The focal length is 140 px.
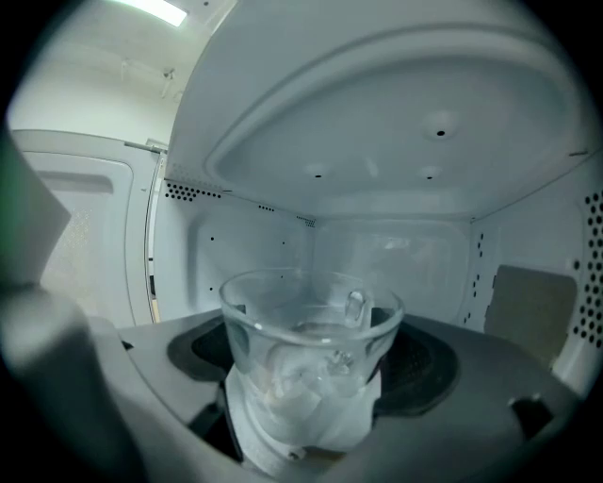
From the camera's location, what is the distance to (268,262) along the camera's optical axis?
0.238 meters

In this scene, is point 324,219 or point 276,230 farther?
point 324,219

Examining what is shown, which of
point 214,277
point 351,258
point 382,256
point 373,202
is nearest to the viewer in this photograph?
point 214,277

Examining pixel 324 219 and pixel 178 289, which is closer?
pixel 178 289

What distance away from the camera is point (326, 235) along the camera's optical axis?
286 mm

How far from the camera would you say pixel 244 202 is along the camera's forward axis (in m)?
0.176

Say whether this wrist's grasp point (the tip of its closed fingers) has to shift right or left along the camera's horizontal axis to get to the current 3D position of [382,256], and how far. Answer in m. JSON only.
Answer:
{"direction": "right", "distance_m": 0.139}

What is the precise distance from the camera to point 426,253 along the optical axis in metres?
0.179

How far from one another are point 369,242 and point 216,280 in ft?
0.800

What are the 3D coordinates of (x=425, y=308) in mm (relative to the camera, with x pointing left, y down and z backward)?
(-192, 106, -172)

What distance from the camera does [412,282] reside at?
0.190m

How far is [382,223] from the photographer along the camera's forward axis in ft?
0.734

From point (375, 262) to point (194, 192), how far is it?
10.82 inches

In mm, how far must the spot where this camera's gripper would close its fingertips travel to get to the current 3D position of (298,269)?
184

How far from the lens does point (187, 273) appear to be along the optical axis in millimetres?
125

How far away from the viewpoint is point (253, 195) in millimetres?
171

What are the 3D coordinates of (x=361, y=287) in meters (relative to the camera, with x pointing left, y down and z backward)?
(-0.102, 0.082, -0.238)

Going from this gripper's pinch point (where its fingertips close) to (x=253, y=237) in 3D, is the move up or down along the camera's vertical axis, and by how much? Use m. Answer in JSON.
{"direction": "up", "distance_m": 0.059}

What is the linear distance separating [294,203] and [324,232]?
0.105m

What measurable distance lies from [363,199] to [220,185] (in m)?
0.177

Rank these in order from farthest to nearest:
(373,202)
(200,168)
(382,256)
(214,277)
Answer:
(382,256)
(373,202)
(214,277)
(200,168)

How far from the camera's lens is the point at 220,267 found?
16.5 centimetres

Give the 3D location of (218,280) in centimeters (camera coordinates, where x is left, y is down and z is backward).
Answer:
(11.0, 5.1, -16.3)

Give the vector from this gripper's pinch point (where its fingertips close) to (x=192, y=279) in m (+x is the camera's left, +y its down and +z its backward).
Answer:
(0.117, -0.010, -0.025)

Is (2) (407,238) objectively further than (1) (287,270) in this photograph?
No

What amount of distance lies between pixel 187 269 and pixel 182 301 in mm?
36
